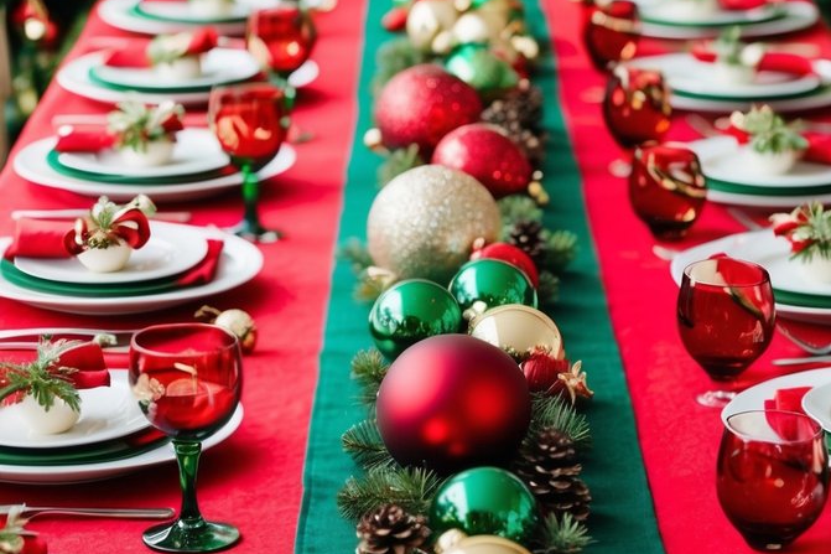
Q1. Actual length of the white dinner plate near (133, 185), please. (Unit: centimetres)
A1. 26.9 centimetres

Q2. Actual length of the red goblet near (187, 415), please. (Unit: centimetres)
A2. 16.2 centimetres

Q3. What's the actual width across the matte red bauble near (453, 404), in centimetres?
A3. 11.3 centimetres

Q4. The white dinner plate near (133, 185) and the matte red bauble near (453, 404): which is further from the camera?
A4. the white dinner plate

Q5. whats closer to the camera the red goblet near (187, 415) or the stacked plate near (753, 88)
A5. the red goblet

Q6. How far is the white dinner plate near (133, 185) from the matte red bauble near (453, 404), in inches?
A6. 33.6 inches

